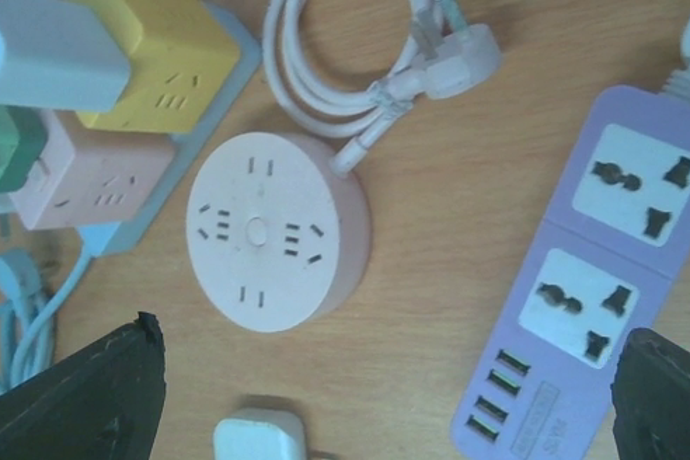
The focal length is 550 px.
### Seen from the wrist camera, is moving the pink socket block located at (90, 176) toward the white charger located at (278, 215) a move to the right or to the left?
right

### To keep away from the yellow socket block located at (181, 53), should the gripper head left or head right?
right

### If someone slid the yellow socket block located at (181, 53) over to the white charger, would it travel up or down in the frame?
down

